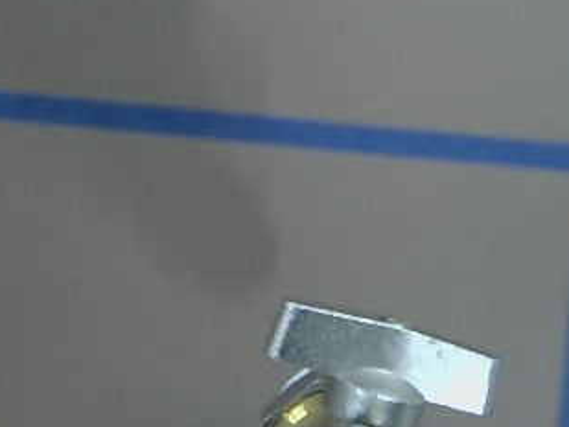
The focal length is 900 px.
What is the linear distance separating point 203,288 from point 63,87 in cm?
8.8

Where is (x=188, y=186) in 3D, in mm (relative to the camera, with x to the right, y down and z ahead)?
(-34, -10, 330)

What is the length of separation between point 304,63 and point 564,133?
99 mm

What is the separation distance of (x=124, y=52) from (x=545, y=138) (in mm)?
156

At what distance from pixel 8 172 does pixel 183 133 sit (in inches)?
2.49

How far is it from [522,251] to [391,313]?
2.09 inches

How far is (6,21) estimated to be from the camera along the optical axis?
0.33 meters

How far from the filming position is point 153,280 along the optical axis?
1.092 feet

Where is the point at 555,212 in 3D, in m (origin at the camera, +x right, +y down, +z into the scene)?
(0.099, 0.000, 0.325)

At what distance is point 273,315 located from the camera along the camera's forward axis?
1.088 feet

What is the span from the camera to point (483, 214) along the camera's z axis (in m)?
0.33

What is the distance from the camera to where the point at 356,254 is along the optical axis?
1.080ft

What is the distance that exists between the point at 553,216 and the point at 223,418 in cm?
14.0

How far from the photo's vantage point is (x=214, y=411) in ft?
1.10

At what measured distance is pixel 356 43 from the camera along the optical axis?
323 mm

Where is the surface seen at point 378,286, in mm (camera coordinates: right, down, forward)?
(34, 26, 330)

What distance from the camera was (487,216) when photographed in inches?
12.84

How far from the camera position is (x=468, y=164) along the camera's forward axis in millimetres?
325
